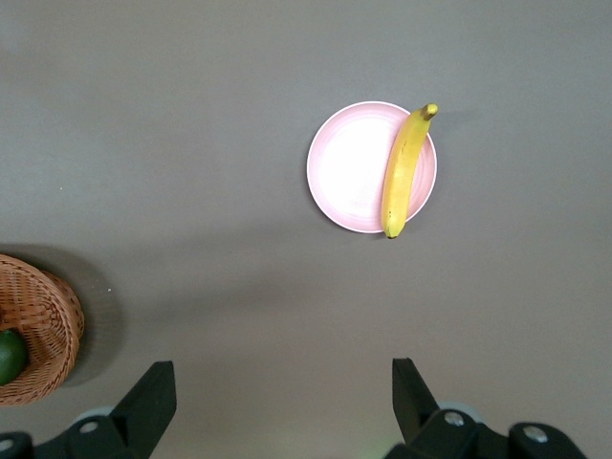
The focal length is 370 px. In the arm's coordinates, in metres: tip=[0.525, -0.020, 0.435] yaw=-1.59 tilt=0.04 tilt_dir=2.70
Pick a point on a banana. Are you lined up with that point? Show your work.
Banana: pixel (415, 128)
Spot straight below the gripper: (303, 226)
Offset right in the picture ≈ 0.160 m
Offset up in the picture ≈ 0.144 m
Picture right, in the arm's axes = (cos(yaw), sin(yaw)) = (cos(-1.59), sin(-1.59)) = (-0.019, -1.000)
Picture up, in the arm's axes = (-sin(yaw), cos(yaw)) = (1.000, -0.019)
Move = offset right × picture right + offset up × picture up = 0.160 × (-0.019, -1.000) + 0.144 × (1.000, -0.019) = (0.141, -0.163) m
New position = tip + move = (0.525, -0.020) + (0.141, -0.163) = (0.666, -0.183) m
Distance to move = √(0.141² + (-0.163)²) = 0.216 m
Lined up (within 0.02 m)? 0.216 ≥ 0.02, so no
